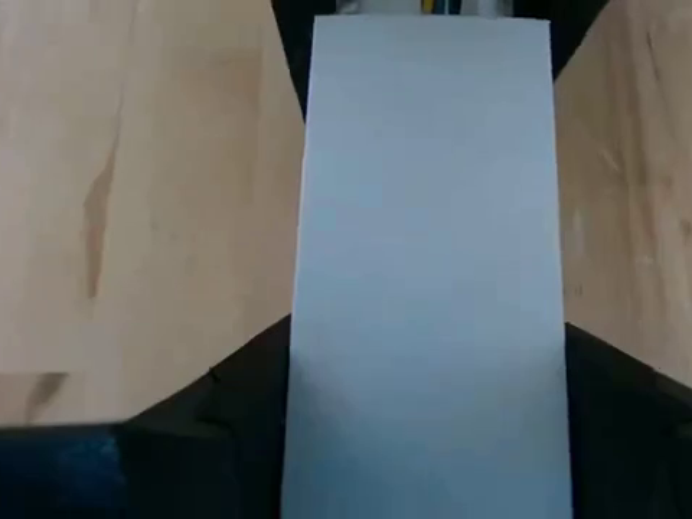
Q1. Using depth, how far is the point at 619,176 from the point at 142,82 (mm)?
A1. I get 152 mm.

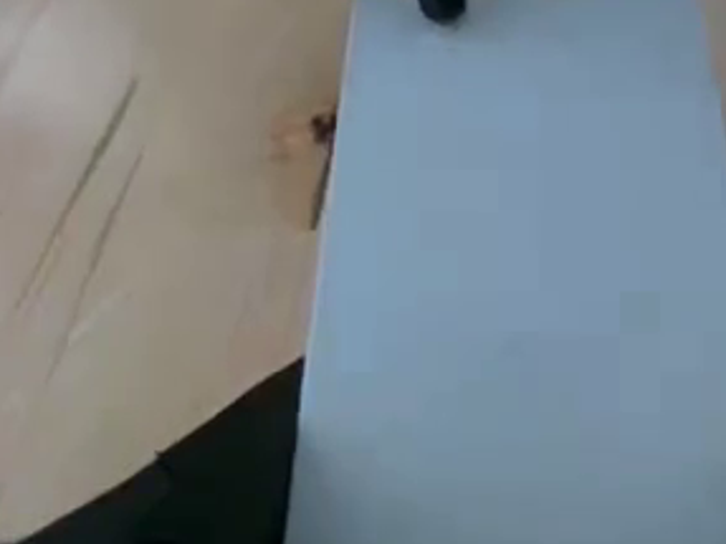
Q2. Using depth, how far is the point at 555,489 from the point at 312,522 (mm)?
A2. I get 22 mm.

